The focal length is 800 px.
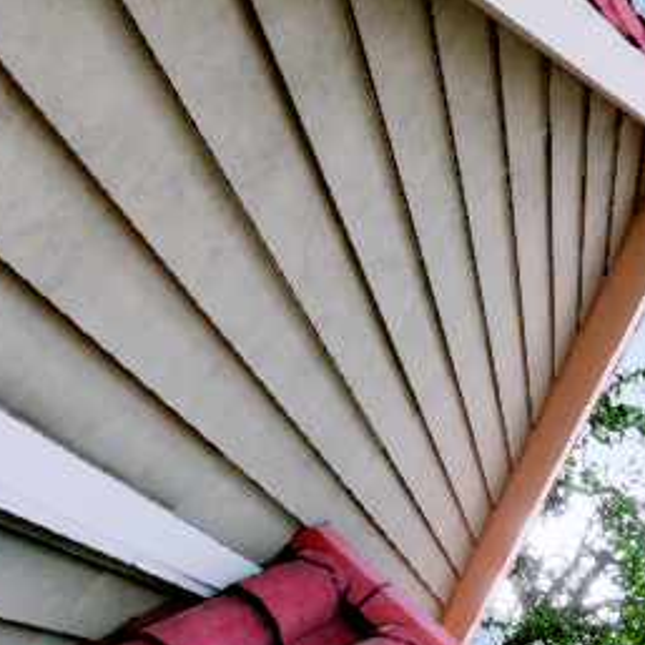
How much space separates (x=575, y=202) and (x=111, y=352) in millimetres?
2412

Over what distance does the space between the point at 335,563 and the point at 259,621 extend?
1.64ft

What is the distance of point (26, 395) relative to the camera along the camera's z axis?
81.6 inches

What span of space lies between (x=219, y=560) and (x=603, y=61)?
224 centimetres

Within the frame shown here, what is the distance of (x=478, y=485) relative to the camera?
521 centimetres

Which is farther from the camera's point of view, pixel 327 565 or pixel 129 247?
pixel 327 565

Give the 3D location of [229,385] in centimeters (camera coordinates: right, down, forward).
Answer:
(-27, 20, 263)

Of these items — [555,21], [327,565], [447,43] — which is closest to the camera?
[555,21]

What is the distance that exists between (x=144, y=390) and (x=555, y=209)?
209 centimetres

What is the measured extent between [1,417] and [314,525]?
1.94 metres

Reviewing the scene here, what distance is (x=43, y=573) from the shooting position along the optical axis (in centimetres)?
253

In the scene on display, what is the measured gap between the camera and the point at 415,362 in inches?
136

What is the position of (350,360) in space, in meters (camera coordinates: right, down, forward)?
(0.12, 0.15, 3.05)

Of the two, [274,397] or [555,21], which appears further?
[274,397]

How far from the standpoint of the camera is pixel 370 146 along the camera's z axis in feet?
8.03

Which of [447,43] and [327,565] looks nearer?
[447,43]

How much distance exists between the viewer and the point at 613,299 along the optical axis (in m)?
4.65

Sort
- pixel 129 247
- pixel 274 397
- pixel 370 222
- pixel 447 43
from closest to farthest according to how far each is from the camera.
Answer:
pixel 129 247 < pixel 447 43 < pixel 370 222 < pixel 274 397

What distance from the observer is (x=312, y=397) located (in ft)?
9.90

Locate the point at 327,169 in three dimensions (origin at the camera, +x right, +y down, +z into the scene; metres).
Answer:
(0.04, -0.43, 2.36)

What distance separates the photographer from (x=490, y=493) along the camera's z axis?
5494 mm

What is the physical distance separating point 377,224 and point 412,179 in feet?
0.61

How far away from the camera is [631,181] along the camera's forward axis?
408 cm
